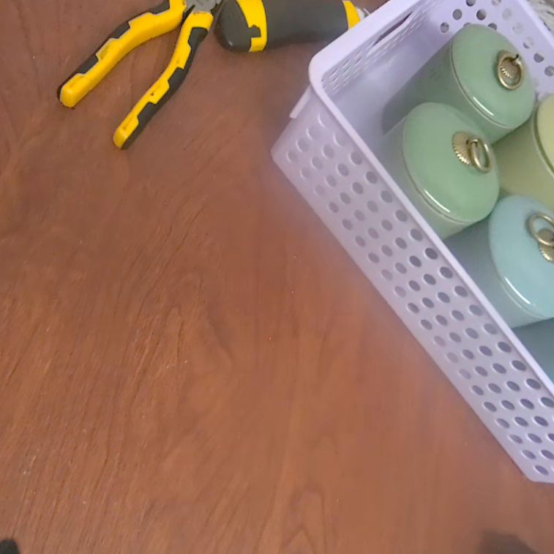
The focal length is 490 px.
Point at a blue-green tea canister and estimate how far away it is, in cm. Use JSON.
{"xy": [476, 75], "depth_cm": 35.3}
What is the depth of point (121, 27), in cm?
32.9
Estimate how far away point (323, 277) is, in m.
0.360
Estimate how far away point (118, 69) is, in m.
0.338
